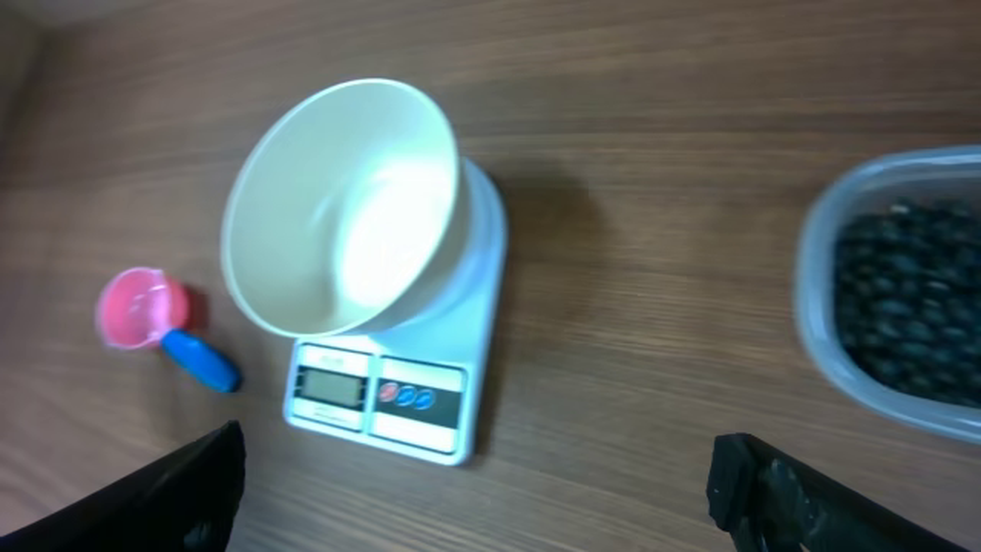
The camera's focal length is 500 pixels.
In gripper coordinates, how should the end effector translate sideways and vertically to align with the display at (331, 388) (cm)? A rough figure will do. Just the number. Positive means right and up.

-11, -15

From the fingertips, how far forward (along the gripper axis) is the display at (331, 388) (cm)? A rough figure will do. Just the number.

22

